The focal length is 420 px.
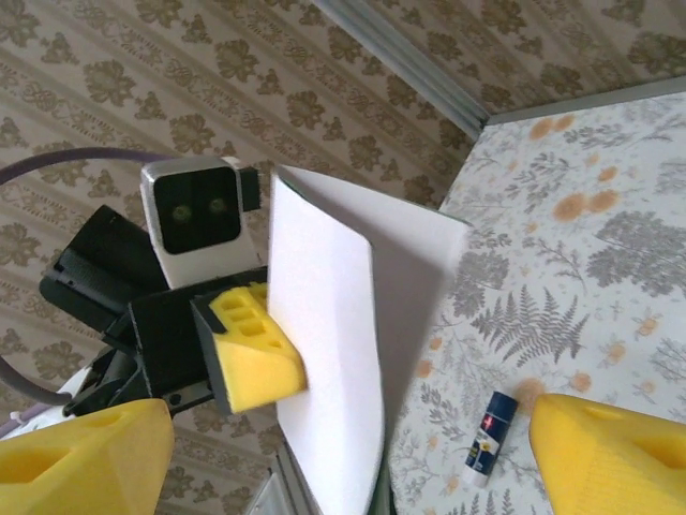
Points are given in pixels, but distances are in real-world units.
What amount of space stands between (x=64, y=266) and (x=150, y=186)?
12.0cm

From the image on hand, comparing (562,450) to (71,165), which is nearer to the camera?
(562,450)

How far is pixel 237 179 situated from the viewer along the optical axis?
0.213 meters

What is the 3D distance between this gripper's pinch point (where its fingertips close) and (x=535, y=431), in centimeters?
4.2

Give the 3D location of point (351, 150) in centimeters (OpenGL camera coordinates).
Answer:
(0.9, 19.7, -77.5)

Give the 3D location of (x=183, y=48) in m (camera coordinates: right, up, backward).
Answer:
(-0.255, 0.327, -0.652)

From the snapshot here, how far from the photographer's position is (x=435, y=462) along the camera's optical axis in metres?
0.497

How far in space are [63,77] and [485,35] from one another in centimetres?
62.7

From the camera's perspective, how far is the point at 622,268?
421mm

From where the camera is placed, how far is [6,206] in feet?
1.994

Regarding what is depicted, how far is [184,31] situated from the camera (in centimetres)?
64.9

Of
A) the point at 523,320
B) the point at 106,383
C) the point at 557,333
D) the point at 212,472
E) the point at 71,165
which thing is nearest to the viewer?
the point at 106,383

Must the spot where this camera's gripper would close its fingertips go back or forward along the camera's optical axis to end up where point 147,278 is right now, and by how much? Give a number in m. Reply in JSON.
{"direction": "forward", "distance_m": 0.176}

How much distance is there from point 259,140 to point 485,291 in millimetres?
442

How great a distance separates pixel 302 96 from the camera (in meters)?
0.728

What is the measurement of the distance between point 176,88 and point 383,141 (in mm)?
368

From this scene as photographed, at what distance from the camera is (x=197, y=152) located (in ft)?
2.246

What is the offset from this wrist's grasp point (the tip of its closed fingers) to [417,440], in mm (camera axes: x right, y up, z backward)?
(91, -201, -445)

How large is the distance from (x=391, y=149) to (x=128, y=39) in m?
0.469

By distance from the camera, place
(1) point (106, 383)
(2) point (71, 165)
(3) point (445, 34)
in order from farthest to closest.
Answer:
(3) point (445, 34)
(2) point (71, 165)
(1) point (106, 383)

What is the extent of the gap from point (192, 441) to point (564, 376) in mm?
646

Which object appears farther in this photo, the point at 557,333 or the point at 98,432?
the point at 557,333

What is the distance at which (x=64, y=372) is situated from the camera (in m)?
0.670

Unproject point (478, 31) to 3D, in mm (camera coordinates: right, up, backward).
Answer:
(200, 340, -627)

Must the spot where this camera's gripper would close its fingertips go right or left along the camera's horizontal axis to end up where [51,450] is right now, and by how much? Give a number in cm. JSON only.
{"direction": "left", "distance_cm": 5.1}

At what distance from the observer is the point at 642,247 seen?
0.415 meters
